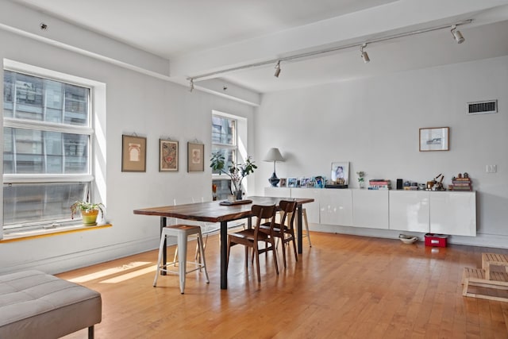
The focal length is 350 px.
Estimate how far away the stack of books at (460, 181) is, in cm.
546.5
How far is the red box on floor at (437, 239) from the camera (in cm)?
546.5
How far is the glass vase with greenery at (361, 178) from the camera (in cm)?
643.8
